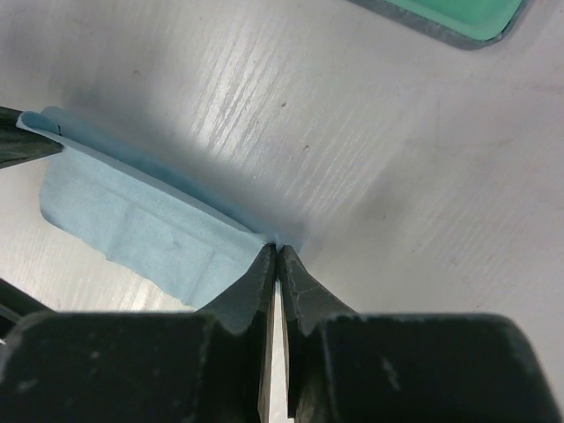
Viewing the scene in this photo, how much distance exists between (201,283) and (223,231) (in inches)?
1.34

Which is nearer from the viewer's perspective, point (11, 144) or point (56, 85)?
point (11, 144)

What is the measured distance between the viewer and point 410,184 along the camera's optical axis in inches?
5.78

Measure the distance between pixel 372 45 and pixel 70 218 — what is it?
0.170 meters

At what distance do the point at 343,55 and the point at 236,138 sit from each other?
0.187 ft

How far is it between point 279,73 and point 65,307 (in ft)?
0.599

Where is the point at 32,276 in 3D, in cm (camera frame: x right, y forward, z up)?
(-14.8, 20.2, -3.8)

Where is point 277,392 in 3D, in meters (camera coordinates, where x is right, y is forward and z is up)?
(-0.001, 0.097, -0.051)

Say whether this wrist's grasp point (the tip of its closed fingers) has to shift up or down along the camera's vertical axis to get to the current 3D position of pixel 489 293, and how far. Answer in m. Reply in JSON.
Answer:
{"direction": "down", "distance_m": 0.019}

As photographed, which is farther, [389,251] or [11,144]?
[389,251]

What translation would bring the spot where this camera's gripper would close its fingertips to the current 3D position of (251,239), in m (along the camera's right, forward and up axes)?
(-0.013, 0.013, 0.004)

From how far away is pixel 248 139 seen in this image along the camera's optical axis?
0.155 m

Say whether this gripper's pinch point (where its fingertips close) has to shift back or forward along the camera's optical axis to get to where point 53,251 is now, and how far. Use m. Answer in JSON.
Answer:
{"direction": "forward", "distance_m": 0.044}

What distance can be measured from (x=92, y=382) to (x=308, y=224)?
13.3cm

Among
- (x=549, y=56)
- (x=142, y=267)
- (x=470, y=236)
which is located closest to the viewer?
(x=549, y=56)

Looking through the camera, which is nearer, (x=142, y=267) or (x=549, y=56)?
(x=549, y=56)

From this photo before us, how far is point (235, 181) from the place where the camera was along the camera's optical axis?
16.1 centimetres

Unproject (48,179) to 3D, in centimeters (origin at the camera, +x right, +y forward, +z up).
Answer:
(-12.1, 17.7, 1.7)

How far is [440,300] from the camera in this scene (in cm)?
15.8

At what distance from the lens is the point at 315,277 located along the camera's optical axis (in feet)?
0.548

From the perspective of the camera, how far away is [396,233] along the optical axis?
0.504 feet

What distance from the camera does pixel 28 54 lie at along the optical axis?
0.535 feet

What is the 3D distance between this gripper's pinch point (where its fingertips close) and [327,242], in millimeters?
26

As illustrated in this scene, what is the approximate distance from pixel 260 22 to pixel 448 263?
0.131m

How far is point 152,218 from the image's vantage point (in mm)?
172

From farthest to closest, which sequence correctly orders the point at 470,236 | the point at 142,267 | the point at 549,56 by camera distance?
the point at 142,267
the point at 470,236
the point at 549,56

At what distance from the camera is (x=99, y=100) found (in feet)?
0.535
